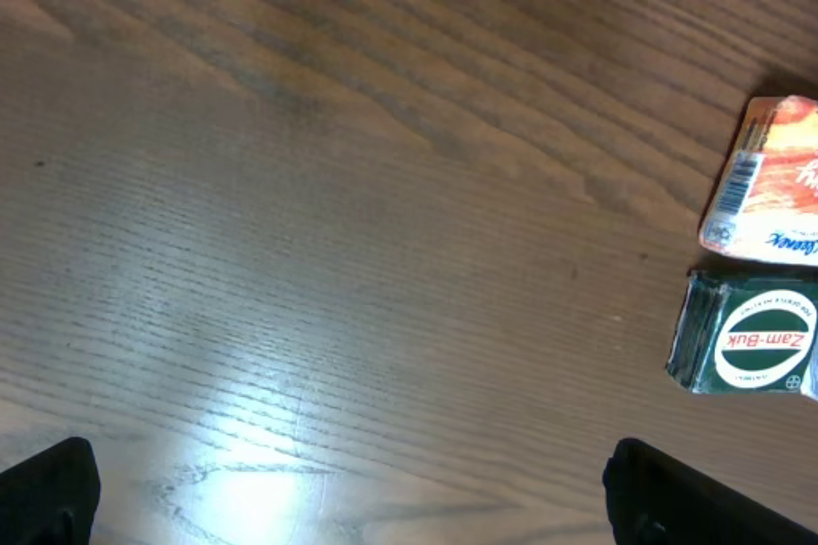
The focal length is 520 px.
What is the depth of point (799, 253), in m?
0.246
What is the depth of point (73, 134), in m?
0.228
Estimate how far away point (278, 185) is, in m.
0.242
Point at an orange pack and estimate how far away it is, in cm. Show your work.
Position in the image: (772, 216)
Edge pixels: (758, 260), (811, 100)
Apparent size = √((811 - 758)² + (260 - 100)²) = 169 px
Actual size ≈ 7.3 cm
Distance = focal length × actual size / apparent size = 520 × 7.3 / 169 = 22.5 cm
